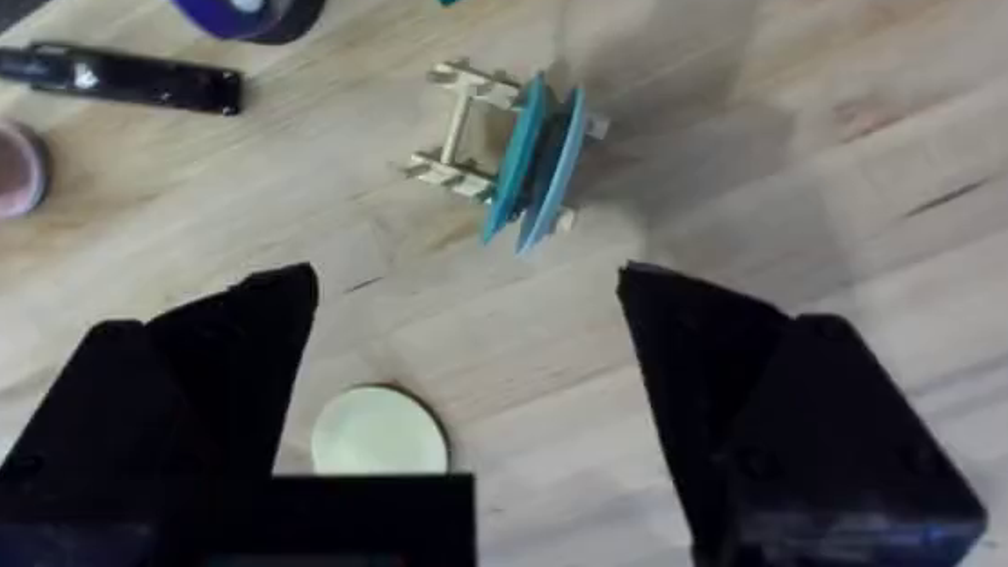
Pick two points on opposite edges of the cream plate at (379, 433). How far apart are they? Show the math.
Real span ~ 11.3 cm
Opposite edges: (312, 430), (445, 430)
Apparent span = 445 - 312 = 133 px
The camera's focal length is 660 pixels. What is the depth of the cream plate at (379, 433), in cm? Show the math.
Distance = focal length * real span / apparent span = 660 * 11.3 / 133 = 56.1 cm
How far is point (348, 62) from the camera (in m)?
0.49
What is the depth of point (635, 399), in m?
0.49
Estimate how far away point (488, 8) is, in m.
0.47
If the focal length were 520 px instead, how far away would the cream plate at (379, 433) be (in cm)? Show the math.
Distance = focal length * real span / apparent span = 520 * 11.3 / 133 = 44.2 cm
